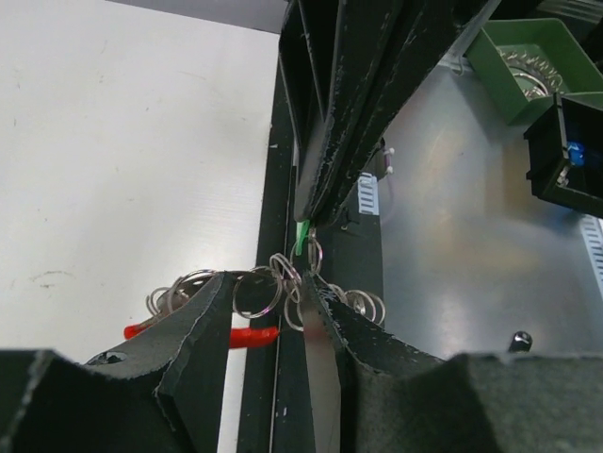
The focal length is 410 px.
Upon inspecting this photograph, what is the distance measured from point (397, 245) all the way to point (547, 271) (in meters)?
0.233

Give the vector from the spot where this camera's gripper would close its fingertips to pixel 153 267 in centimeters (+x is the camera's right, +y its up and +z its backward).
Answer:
(-16.5, -2.9, -32.6)

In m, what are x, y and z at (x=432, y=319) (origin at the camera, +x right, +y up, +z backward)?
(0.167, -0.119, -0.531)

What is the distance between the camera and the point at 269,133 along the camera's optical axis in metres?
0.607

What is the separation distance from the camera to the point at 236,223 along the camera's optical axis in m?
0.527

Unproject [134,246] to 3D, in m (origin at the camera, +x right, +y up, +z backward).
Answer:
(-0.202, -0.025, -0.480)

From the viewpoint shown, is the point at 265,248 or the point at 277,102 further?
the point at 277,102

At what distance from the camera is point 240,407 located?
42.9 centimetres

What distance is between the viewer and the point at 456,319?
0.539 meters

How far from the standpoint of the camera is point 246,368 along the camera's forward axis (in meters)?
0.449

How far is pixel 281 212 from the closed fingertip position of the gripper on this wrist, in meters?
0.405

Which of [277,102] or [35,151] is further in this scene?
[277,102]

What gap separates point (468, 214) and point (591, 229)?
212 mm

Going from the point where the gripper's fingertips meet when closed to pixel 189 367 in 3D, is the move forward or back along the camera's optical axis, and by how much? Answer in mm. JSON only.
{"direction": "back", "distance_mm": 82}

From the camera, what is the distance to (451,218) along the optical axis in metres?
0.614

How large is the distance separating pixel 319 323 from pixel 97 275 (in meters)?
0.430

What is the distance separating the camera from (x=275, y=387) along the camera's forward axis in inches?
17.65

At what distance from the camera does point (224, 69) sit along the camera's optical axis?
646 millimetres

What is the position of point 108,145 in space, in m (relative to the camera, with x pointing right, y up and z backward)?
(-0.260, 0.109, -0.535)

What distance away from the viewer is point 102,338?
0.425 metres

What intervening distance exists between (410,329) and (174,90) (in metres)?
0.475

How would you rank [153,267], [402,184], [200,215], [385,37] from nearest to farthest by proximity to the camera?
1. [385,37]
2. [153,267]
3. [200,215]
4. [402,184]

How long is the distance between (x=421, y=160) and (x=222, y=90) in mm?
328

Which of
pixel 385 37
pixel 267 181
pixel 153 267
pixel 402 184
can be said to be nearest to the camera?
pixel 385 37

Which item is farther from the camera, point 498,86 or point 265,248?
point 498,86

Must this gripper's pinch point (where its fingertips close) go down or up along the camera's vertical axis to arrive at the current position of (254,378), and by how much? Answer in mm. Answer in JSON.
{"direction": "down", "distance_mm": 148}

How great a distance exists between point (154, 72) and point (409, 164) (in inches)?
16.40
